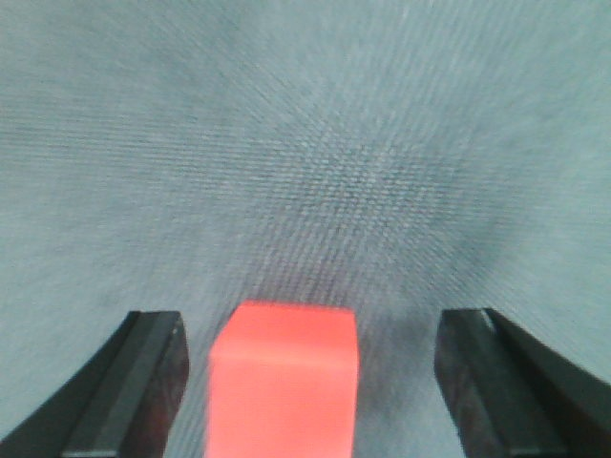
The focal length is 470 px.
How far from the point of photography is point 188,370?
11.6cm

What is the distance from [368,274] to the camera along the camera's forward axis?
140 mm

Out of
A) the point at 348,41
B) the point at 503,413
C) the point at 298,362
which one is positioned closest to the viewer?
the point at 503,413

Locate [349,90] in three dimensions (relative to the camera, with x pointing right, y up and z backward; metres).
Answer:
(0.013, 0.035, -0.134)

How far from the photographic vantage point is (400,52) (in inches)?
5.19

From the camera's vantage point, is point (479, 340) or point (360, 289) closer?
point (479, 340)

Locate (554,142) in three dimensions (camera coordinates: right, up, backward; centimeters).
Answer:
(7.0, 2.0, -13.3)

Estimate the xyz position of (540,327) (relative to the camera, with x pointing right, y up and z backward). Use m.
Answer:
(0.069, -0.034, -0.140)

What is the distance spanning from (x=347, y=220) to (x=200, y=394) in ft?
0.231

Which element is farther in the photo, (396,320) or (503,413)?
(396,320)

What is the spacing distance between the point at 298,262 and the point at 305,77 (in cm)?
5.4

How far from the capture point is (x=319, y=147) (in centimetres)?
13.6

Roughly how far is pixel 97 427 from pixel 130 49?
103 millimetres

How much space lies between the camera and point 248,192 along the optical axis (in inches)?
5.44

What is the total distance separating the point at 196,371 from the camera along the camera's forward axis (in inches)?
5.77

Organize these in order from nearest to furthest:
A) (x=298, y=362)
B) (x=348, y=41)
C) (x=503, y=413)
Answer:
(x=503, y=413) < (x=298, y=362) < (x=348, y=41)

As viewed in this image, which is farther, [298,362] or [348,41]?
[348,41]

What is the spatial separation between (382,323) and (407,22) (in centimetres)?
8.7

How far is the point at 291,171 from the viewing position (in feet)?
0.450

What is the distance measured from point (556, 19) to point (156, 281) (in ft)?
0.445

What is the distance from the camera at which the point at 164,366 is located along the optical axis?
95 mm

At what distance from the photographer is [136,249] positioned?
0.465 feet
